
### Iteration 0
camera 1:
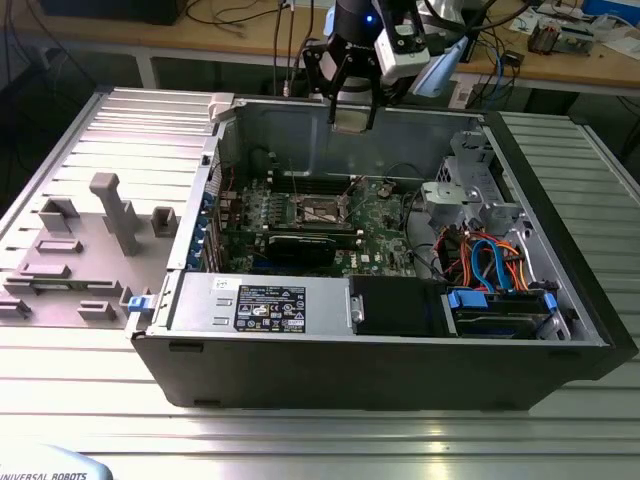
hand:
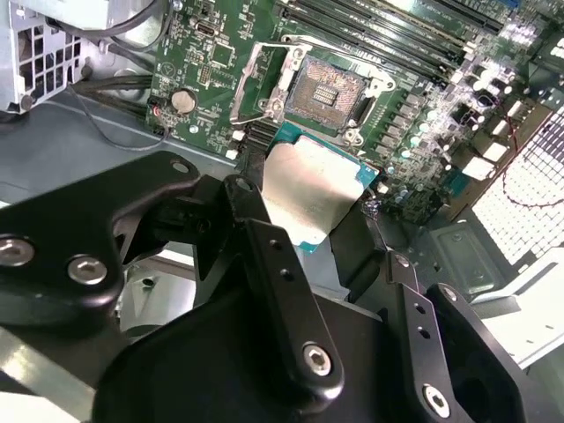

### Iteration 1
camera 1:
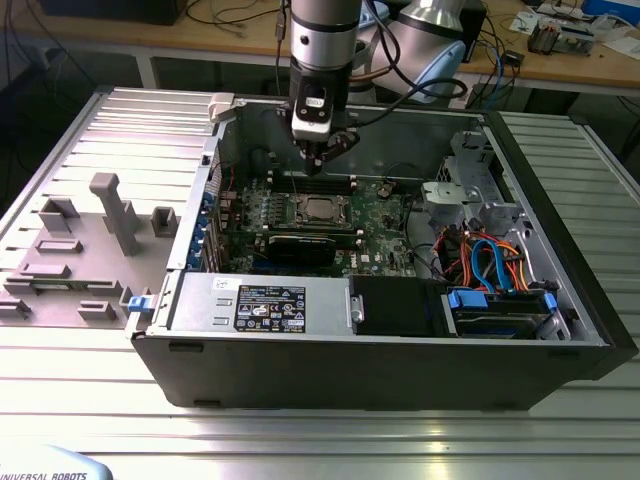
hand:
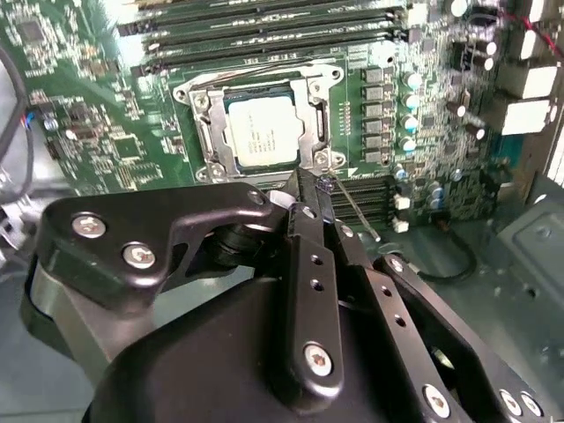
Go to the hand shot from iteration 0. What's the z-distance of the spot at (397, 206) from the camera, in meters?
about 0.367 meters
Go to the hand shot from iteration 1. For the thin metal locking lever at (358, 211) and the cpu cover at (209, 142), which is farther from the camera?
the thin metal locking lever
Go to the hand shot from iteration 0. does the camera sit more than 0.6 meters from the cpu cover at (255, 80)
no
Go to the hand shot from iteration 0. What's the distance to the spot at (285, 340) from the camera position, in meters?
about 0.063 meters
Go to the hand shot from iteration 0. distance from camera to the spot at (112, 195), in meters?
about 0.081 meters
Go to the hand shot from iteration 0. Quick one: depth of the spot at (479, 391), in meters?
about 0.091 meters
